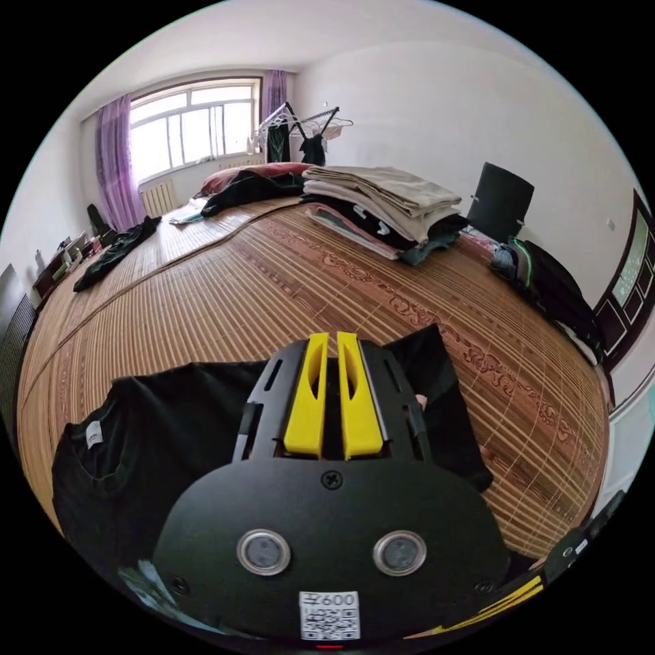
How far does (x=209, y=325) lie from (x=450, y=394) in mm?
434

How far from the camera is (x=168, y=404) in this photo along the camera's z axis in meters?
0.214

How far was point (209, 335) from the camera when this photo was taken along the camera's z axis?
0.317 m

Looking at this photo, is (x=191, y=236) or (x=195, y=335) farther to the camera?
(x=191, y=236)

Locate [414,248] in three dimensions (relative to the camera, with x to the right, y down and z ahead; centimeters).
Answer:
(20.1, -21.2, 41.9)

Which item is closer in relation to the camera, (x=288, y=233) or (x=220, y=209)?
(x=288, y=233)

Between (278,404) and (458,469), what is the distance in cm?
26.9

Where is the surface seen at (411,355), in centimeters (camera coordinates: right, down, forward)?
(12.0, 3.2, 27.9)

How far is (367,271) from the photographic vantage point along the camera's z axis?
399 millimetres

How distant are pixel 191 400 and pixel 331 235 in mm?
516

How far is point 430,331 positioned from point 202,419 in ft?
1.209

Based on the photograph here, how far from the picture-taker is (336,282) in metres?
0.383

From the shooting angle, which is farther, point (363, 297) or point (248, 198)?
point (248, 198)

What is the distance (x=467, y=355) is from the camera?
0.906 ft

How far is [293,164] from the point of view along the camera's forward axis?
1068mm

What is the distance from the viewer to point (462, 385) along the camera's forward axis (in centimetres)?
25.1

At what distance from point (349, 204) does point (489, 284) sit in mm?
464

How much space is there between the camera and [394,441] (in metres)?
0.062

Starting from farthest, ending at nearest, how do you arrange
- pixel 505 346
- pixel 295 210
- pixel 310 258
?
pixel 295 210 → pixel 310 258 → pixel 505 346

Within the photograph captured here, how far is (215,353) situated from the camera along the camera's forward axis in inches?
11.68

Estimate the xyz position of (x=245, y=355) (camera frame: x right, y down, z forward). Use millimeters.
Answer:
(-146, 35, 301)

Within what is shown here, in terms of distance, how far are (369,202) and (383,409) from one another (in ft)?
1.526

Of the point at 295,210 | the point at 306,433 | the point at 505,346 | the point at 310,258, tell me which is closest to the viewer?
the point at 306,433
